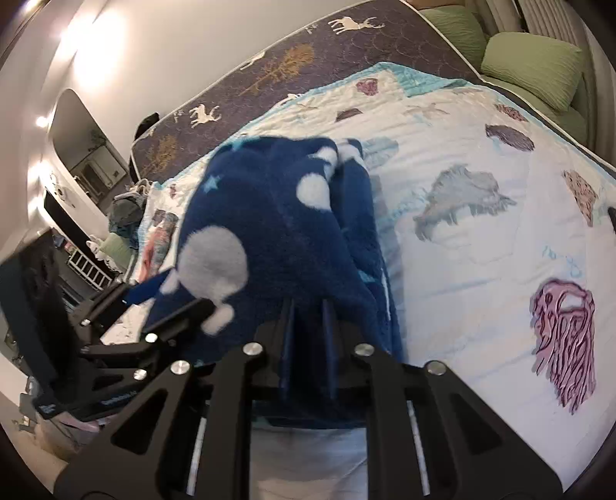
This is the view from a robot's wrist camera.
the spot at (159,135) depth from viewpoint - 123.8 centimetres
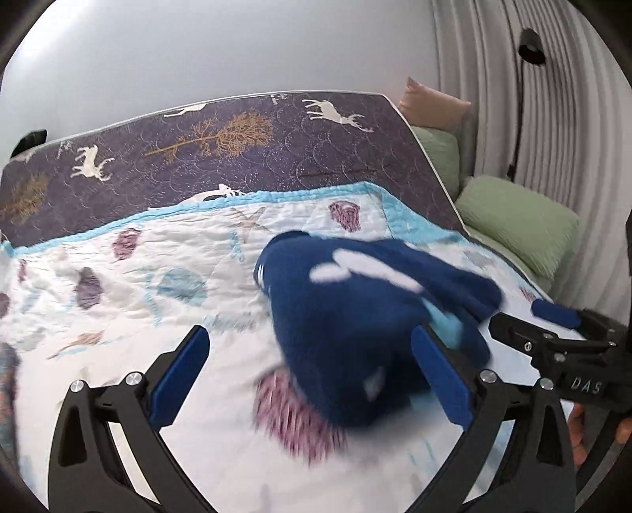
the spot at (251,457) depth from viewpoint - 14.1 centimetres
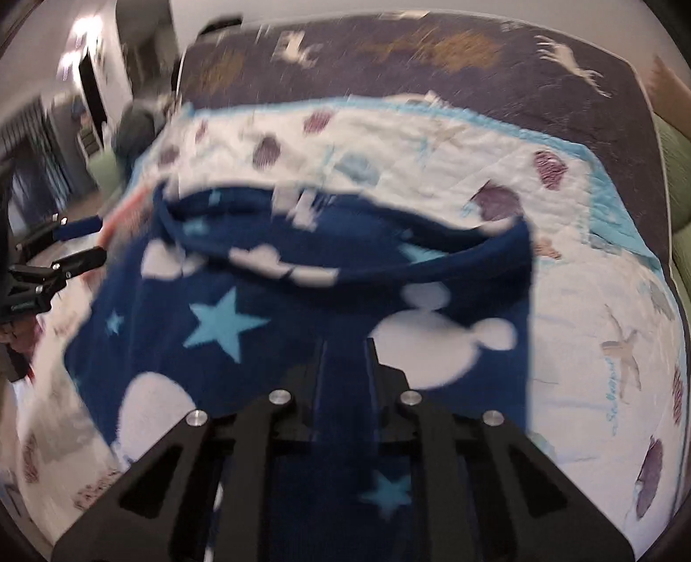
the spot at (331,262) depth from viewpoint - 19.9 centimetres
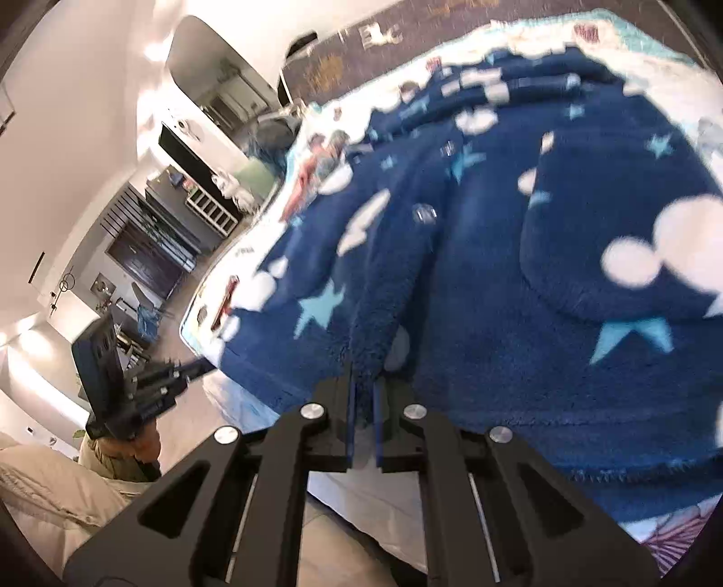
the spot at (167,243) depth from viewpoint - 435.4 centimetres
